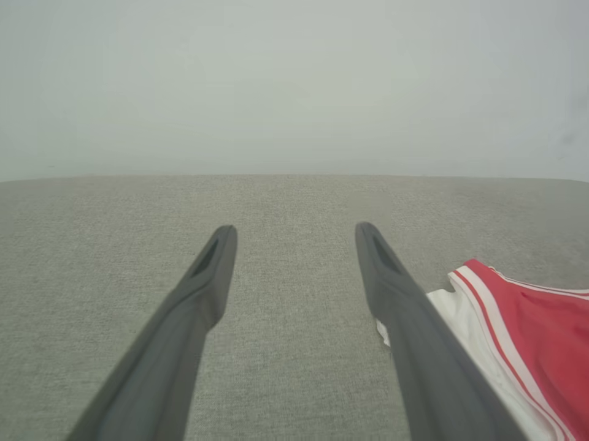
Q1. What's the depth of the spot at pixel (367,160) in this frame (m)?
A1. 0.635 m

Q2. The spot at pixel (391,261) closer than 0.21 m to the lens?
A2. yes

